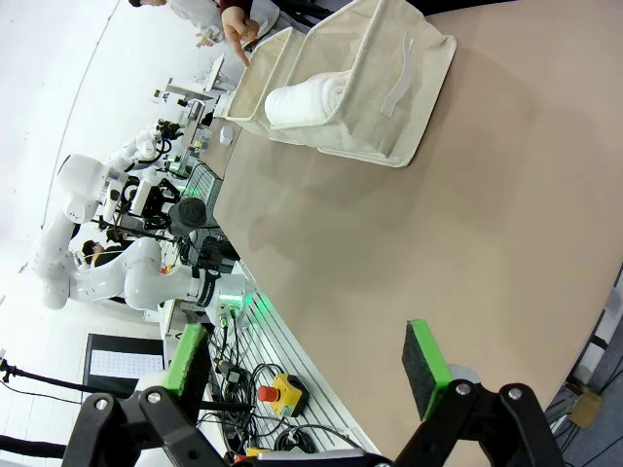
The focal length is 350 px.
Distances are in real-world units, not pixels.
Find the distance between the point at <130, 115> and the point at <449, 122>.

498.4 cm.

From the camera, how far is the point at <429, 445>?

7.4 cm.

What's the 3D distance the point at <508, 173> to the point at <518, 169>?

1.2 cm.

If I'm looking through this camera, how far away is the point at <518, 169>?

31.9 cm.

